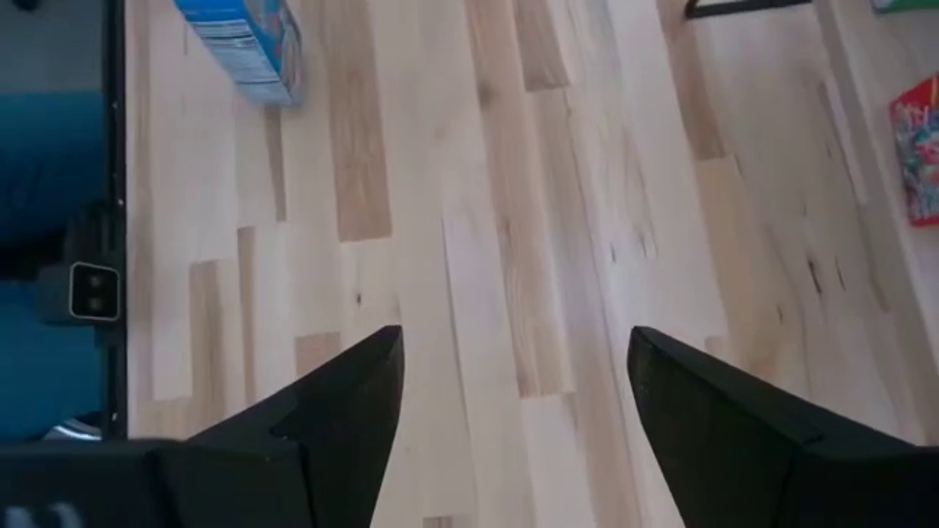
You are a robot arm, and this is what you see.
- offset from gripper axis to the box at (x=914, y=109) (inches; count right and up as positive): (8.5, 1.9)
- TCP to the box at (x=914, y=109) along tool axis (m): 0.162
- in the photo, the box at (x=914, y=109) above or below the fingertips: above
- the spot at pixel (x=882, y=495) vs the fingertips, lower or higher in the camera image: lower
